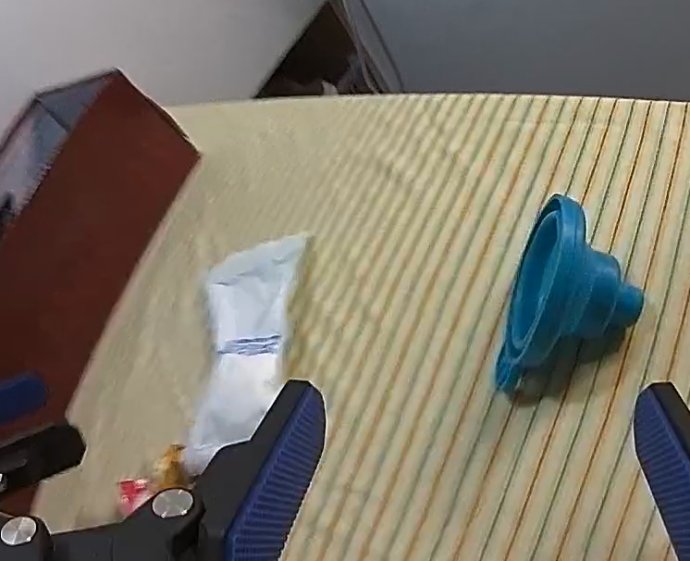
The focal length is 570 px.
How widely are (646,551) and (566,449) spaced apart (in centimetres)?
4.9

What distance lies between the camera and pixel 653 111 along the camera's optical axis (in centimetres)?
23.5

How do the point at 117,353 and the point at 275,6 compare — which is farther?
the point at 275,6

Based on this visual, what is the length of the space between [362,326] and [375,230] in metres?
0.05

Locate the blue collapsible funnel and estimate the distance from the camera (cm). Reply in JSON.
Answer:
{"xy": [563, 308], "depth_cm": 17.2}

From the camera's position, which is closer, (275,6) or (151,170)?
(151,170)

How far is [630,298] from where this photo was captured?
184 millimetres

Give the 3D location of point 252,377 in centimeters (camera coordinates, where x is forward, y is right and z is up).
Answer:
(26.8, -4.5, -4.6)

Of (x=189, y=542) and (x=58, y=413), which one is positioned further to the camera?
(x=58, y=413)

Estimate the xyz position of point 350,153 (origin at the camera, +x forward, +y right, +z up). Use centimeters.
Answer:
(33.2, 0.2, 7.4)

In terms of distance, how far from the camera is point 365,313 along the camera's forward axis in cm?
26.9

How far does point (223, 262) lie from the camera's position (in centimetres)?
33.5

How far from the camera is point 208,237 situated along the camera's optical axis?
1.199ft

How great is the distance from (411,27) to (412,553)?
72.3 cm

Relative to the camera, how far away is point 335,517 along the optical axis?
22.6 cm

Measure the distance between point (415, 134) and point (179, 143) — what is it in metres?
0.19

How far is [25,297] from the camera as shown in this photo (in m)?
0.33

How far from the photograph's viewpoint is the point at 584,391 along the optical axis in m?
0.20
